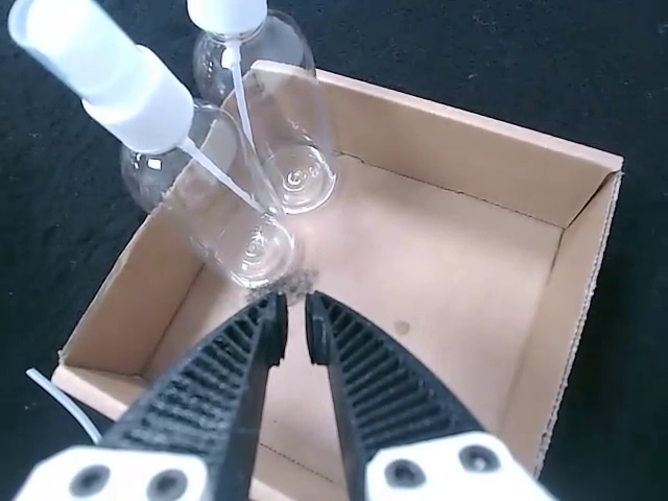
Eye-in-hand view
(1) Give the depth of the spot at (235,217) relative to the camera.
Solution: Roughly 17.7 centimetres.
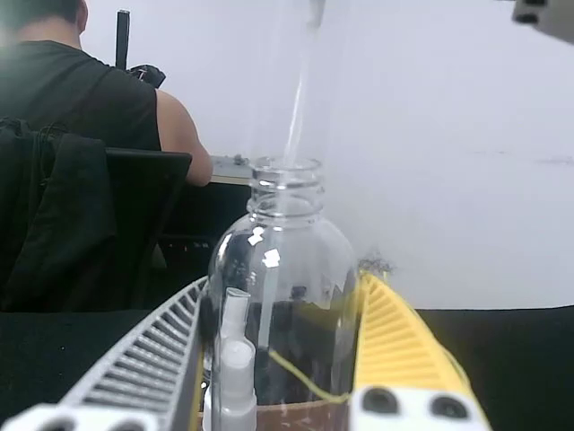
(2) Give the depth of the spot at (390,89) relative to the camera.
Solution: Roughly 135.4 centimetres.
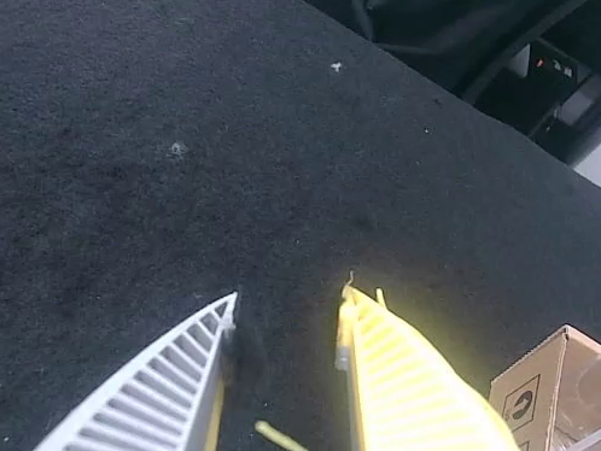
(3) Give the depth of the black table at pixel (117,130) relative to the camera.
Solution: Roughly 32.9 centimetres.
